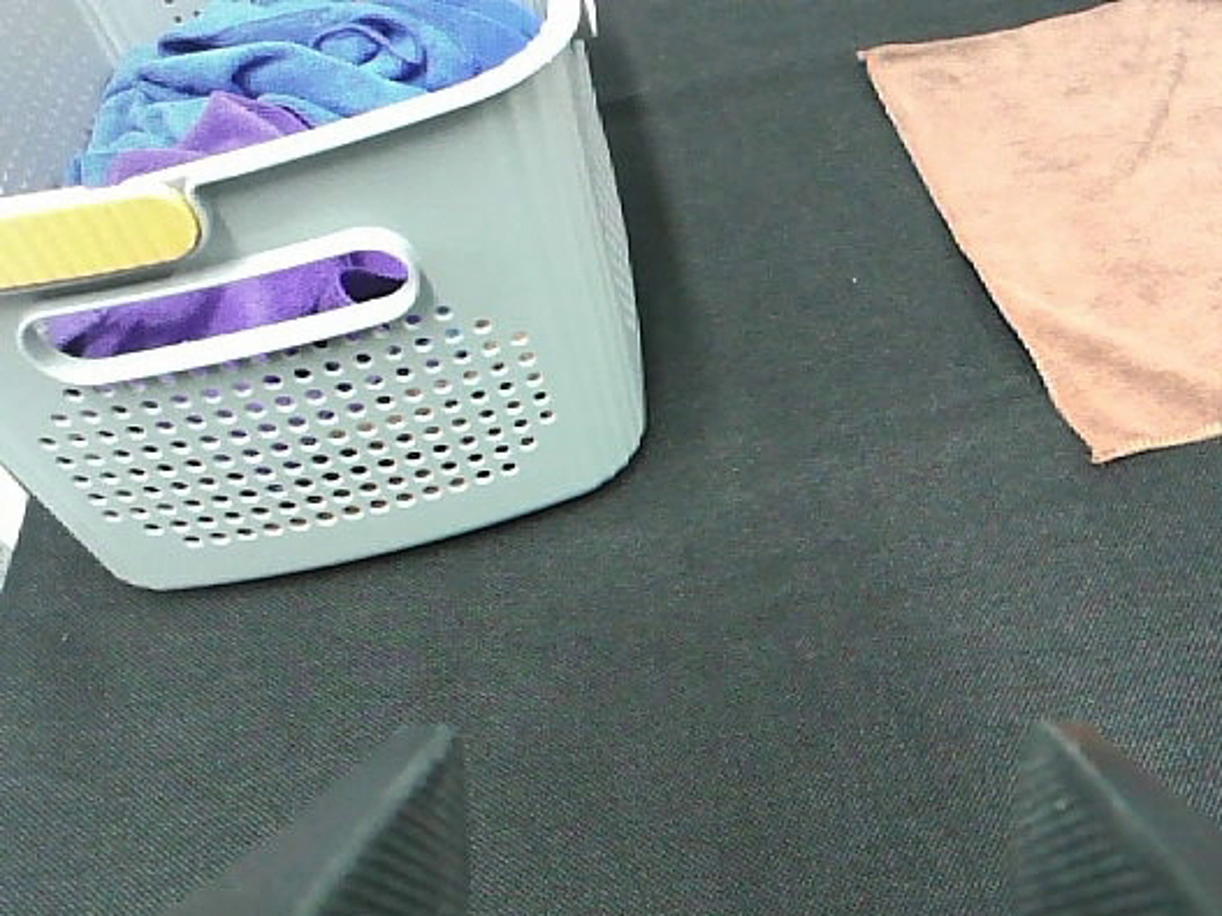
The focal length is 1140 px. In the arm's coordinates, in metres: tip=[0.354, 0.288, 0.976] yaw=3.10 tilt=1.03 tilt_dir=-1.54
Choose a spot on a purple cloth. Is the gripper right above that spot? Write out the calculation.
Purple cloth: at (279, 300)
Going straight down, the gripper lands: below the picture
Offset right in the picture ≈ -0.172 m
Offset up in the picture ≈ 0.251 m
Picture right, in the arm's axes = (cos(yaw), sin(yaw)) = (cos(3.10), sin(3.10)) = (-0.999, 0.042)
Picture up, in the arm's axes = (-sin(yaw), cos(yaw)) = (-0.042, -0.999)
Move = offset right × picture right + offset up × picture up = -0.172 × (-0.999, 0.042) + 0.251 × (-0.042, -0.999) = (0.161, -0.258) m
Target = tip + move = (0.354, 0.288) + (0.161, -0.258) = (0.515, 0.030) m
Length of the move = √(0.161² + (-0.258)²) = 0.304 m
Lined up (within 0.02 m)? 0.304 ≥ 0.02, so no
